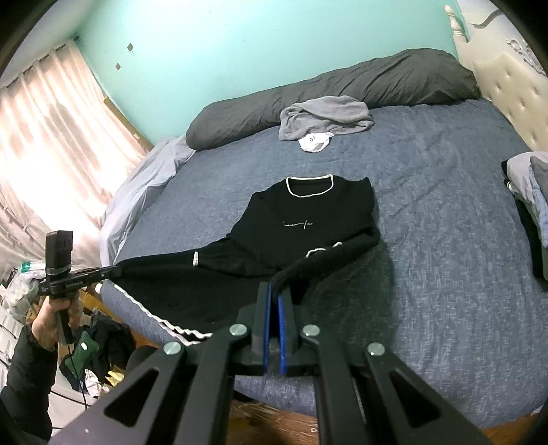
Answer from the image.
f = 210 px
1. What depth would a depth sensor at the camera report for the surface at column 342, row 207?
51.6 cm.
2. How far from the camera would you say the surface at column 145, row 238 is?
90.6 cm.
3. How far is the surface at column 202, row 135 located from the surface at column 145, row 238?
75.4 cm.
4. The surface at column 209, row 155 and the surface at column 329, row 73: which one is nearer to the camera?
The surface at column 329, row 73.
5. Compute the depth of the surface at column 202, row 135 in camera coordinates.
121.0 cm.
6. Is it the surface at column 233, row 90 or the surface at column 331, row 214 that's closer to the camera?
The surface at column 331, row 214.
